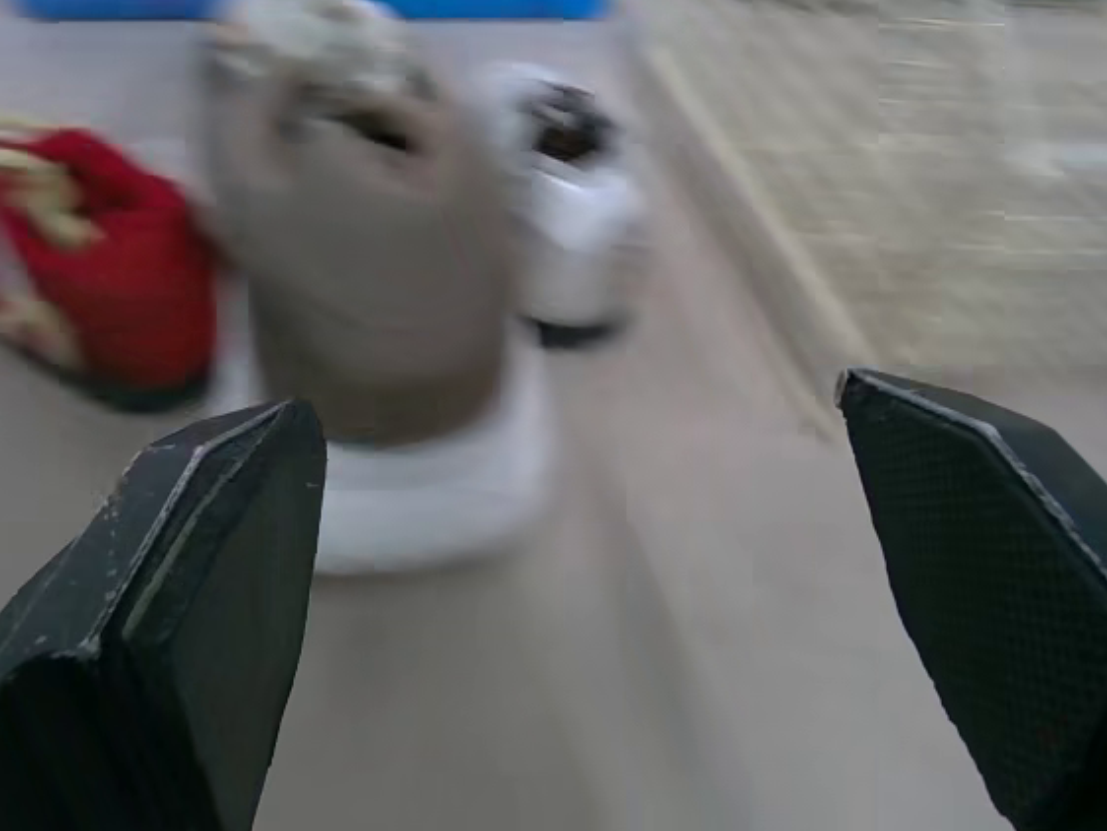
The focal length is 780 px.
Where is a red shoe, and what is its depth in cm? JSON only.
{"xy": [34, 237], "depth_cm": 19.5}
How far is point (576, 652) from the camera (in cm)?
17.4
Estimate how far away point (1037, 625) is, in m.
0.06
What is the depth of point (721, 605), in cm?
18.5
